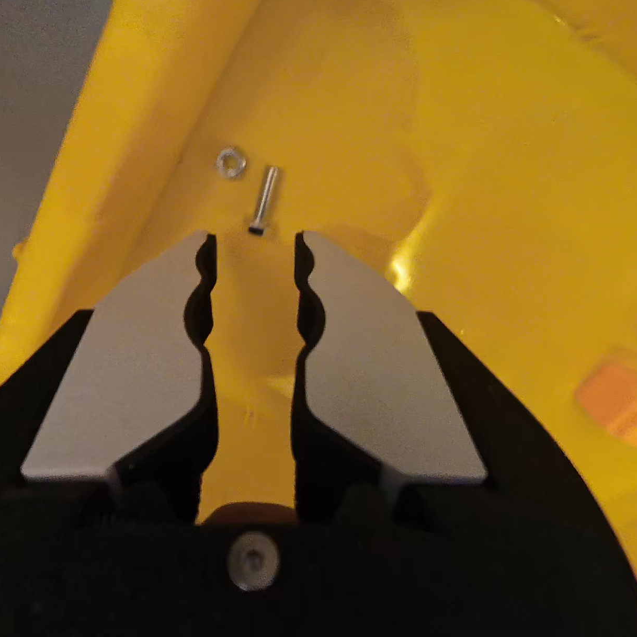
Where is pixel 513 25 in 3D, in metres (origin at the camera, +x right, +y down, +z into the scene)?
(0.055, -0.086, 0.122)

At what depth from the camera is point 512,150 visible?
0.141m

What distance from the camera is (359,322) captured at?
3.69 inches

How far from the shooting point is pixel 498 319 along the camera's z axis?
0.581 ft

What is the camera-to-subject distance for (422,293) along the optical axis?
0.171 meters

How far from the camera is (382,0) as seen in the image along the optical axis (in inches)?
4.57

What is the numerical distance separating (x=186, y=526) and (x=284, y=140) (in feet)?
0.395

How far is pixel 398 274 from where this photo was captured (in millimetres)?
166

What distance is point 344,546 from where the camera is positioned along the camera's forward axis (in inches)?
2.18

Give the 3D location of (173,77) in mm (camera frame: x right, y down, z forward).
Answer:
(-34, -57, 89)

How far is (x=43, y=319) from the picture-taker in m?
0.118

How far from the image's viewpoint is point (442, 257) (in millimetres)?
162

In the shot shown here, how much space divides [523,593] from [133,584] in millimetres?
44

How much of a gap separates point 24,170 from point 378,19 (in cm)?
13.8

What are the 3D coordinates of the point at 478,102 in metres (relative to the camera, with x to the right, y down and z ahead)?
(0.049, -0.069, 0.133)
